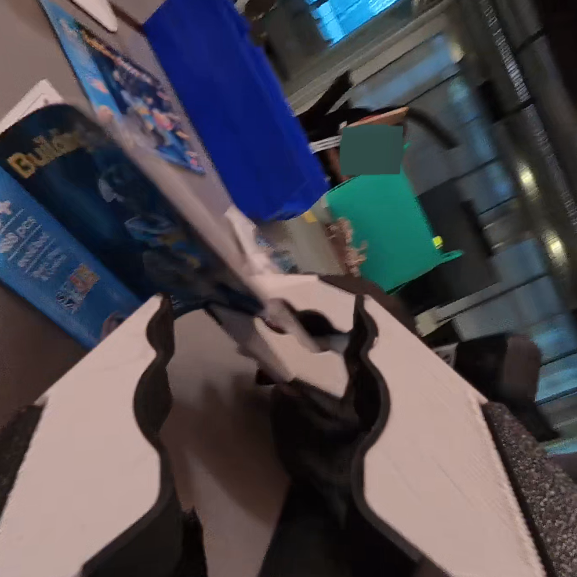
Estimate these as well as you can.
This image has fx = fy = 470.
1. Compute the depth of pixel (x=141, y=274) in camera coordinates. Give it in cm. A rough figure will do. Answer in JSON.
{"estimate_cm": 23}
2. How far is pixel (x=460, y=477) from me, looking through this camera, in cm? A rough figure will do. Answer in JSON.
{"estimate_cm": 7}
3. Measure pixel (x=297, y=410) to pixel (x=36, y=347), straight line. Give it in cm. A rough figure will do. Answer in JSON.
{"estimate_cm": 22}
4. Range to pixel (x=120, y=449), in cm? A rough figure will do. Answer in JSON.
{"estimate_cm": 8}
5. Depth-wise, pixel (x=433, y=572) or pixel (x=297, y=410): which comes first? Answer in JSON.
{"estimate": "pixel (x=433, y=572)"}
